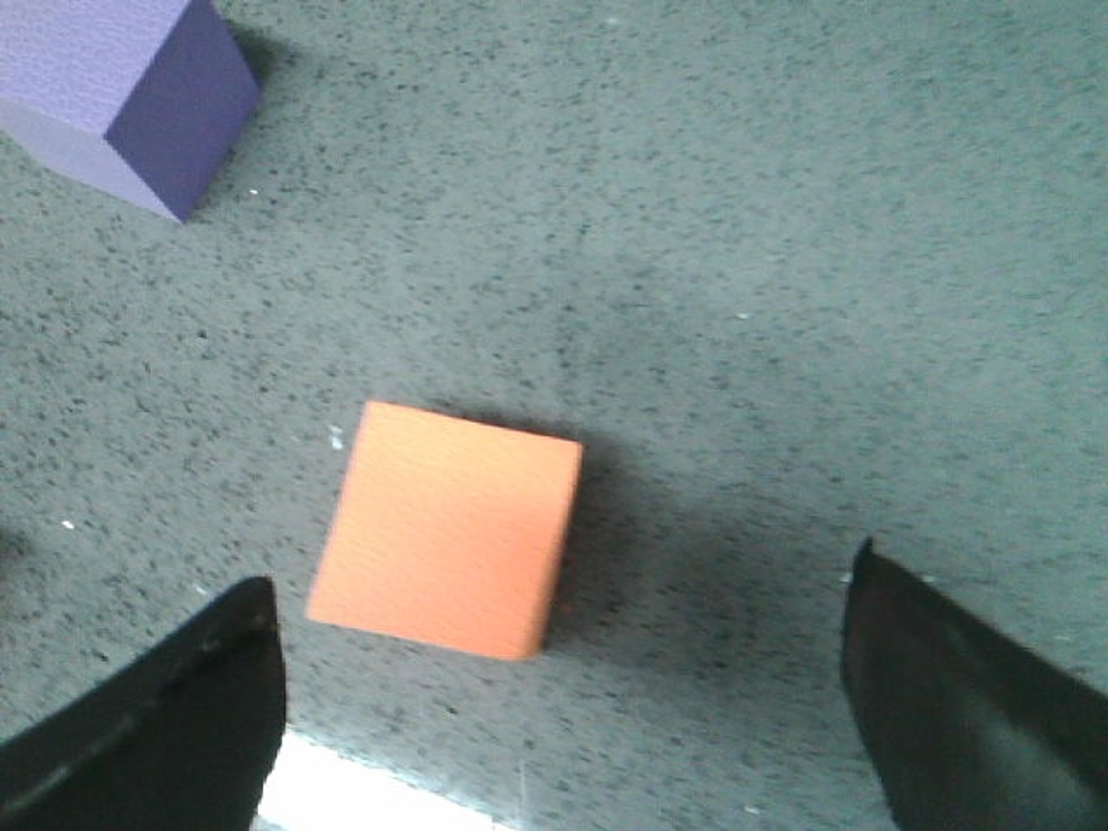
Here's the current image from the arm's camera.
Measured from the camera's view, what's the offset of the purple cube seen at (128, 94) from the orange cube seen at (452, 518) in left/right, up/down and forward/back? Left by 10.0 cm / up by 12.2 cm / forward by 3.2 cm
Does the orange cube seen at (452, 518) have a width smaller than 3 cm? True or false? False
